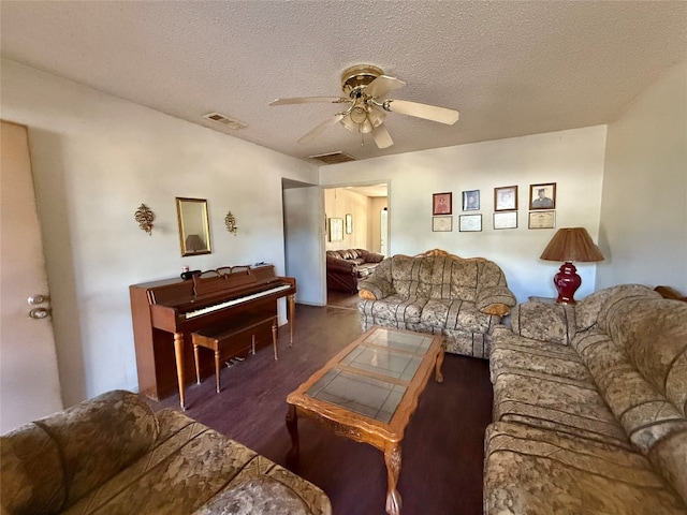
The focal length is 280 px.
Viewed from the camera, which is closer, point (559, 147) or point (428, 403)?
point (428, 403)

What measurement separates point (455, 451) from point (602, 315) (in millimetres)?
1388

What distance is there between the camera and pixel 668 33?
5.08 ft

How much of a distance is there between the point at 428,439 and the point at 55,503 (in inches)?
70.0

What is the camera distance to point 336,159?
4309 millimetres

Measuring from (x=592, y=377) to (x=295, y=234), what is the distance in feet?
14.0

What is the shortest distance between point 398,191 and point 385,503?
11.9 feet

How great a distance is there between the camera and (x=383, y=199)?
9125 millimetres

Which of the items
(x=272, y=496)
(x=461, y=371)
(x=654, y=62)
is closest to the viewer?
(x=272, y=496)

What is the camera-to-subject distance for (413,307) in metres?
3.12

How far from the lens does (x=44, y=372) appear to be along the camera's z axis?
5.94ft

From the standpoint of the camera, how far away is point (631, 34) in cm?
156

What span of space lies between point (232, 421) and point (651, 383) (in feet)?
7.93

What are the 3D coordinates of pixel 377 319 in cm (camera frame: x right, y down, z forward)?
(40, 74, 331)

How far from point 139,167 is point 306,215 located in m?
2.75

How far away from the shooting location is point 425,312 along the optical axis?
3043 millimetres

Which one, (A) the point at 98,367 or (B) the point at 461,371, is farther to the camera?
(B) the point at 461,371

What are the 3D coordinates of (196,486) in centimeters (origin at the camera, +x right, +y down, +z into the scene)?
(-53, 83, 101)

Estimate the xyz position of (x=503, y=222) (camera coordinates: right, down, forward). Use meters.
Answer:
(2.05, -0.45, 3.54)

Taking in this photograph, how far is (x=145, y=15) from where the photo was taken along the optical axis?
1375 millimetres

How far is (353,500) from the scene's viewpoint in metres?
1.40

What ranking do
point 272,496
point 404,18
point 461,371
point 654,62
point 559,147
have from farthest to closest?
1. point 559,147
2. point 461,371
3. point 654,62
4. point 404,18
5. point 272,496

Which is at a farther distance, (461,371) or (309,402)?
(461,371)
